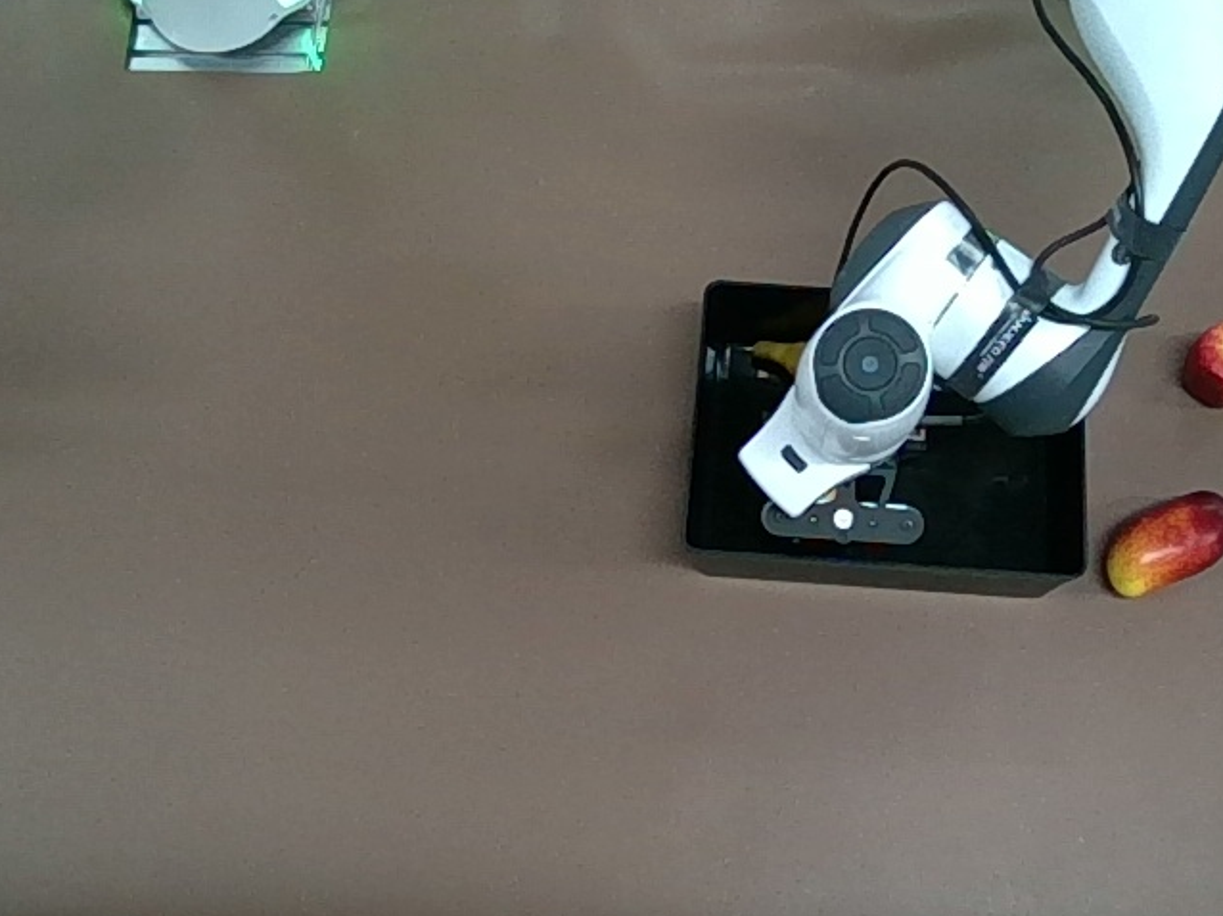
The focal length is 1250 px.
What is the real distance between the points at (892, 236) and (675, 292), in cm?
41.3
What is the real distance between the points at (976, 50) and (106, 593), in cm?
97.2
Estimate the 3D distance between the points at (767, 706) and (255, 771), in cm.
42.7
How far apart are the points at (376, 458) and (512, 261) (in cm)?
22.8
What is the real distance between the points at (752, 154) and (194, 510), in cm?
61.6
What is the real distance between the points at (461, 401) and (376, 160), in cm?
27.6
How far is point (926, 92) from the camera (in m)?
1.25
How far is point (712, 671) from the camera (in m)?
1.06
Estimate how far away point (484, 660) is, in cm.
106.5
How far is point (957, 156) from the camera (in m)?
1.23
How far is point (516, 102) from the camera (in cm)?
124.8
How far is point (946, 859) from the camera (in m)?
1.01
